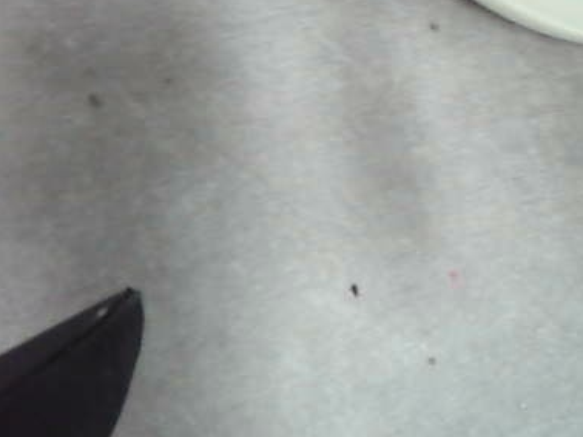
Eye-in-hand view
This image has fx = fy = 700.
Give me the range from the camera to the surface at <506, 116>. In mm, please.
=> 304 mm
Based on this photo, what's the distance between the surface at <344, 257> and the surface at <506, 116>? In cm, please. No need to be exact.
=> 10 cm
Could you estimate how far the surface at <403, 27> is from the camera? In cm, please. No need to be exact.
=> 30 cm
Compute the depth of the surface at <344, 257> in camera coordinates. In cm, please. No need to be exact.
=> 28 cm
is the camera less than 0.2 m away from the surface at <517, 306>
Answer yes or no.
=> no
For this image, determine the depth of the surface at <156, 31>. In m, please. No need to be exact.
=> 0.29 m
